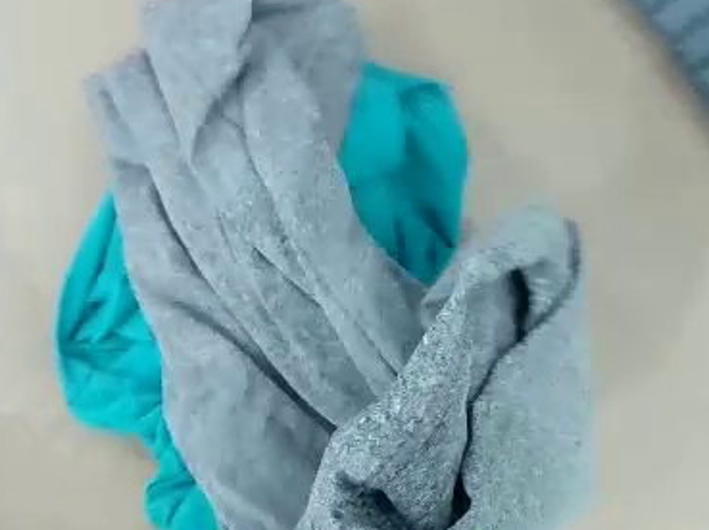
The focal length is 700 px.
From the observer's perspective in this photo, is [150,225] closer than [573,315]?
No

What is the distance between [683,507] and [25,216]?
0.35m

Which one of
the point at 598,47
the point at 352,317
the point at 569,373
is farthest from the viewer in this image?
the point at 598,47

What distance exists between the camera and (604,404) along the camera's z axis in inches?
12.12

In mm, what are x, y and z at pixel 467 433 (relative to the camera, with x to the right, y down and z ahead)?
(22, 33, 134)

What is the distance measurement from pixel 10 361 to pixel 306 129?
19.3cm

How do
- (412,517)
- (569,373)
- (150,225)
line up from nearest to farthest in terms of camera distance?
(412,517), (569,373), (150,225)

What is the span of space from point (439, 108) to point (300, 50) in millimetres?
67

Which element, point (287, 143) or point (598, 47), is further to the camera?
point (598, 47)

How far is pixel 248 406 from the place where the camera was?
25.6 centimetres

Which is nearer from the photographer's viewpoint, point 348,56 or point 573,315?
point 573,315

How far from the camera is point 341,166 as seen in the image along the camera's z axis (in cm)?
27.5

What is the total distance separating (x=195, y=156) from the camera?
0.26 metres

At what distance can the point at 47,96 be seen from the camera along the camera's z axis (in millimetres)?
309

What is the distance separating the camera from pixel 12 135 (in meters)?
0.31

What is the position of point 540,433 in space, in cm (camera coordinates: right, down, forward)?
(4.1, 3.7, 14.6)

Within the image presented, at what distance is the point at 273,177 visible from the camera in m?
0.25

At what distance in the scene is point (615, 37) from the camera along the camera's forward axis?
29.7 cm

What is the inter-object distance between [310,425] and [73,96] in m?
0.19

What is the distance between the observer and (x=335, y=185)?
252 mm

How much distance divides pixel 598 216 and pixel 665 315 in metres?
0.06

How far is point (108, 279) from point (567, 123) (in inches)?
8.33

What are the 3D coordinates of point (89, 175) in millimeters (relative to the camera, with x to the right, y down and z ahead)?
(-125, -42, 310)
